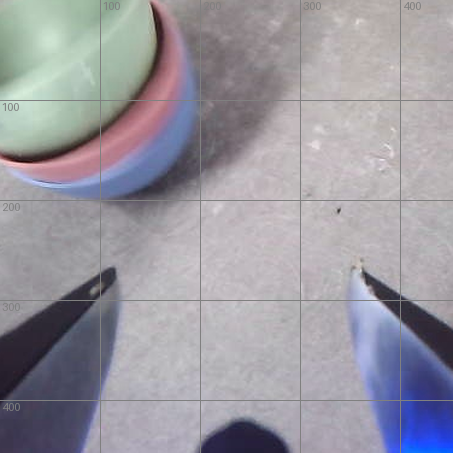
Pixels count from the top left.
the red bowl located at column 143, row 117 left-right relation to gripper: left
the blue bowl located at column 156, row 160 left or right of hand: left
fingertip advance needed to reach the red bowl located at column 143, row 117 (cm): 17
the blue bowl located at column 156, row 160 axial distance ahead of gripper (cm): 19
